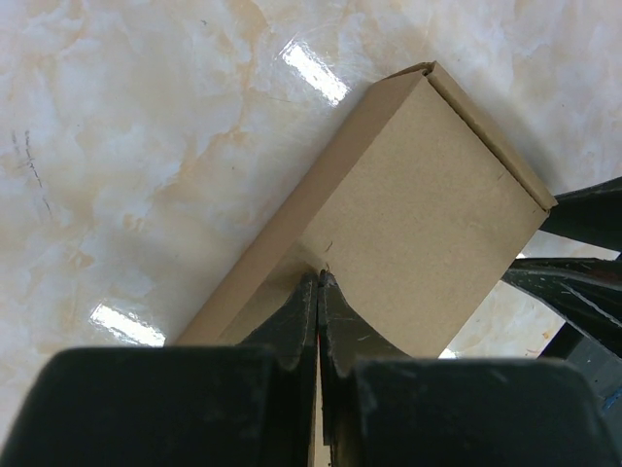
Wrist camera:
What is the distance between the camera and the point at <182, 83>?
0.169 m
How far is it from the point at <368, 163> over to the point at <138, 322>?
0.137 m
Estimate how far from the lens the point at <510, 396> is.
0.031 m
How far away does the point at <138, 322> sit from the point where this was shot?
0.189 m
